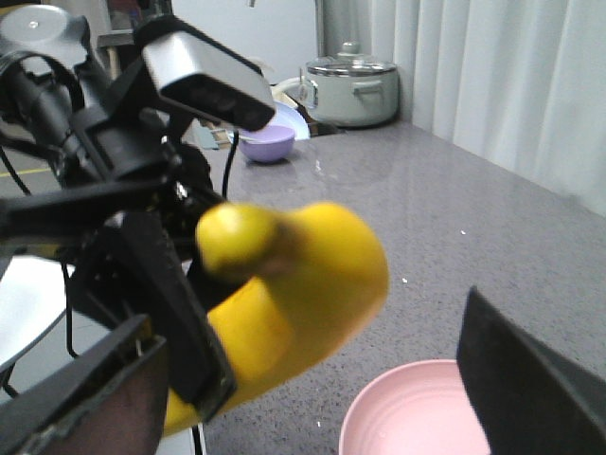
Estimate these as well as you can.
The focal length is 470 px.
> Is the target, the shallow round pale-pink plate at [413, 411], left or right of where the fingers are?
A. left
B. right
B. right
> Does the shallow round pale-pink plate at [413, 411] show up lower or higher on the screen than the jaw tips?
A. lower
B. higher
A. lower
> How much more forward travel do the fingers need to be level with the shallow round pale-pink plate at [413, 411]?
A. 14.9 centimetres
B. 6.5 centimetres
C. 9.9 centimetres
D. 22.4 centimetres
D. 22.4 centimetres
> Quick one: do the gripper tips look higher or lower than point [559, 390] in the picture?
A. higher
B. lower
A. higher
